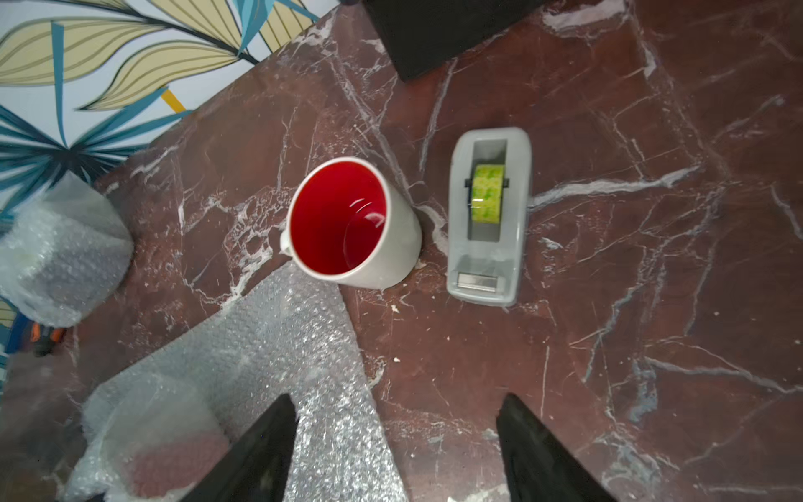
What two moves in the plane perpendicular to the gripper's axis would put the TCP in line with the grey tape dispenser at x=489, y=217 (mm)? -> 62 mm to the right and 20 mm up
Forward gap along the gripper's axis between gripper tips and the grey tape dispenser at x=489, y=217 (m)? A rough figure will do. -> 0.12 m
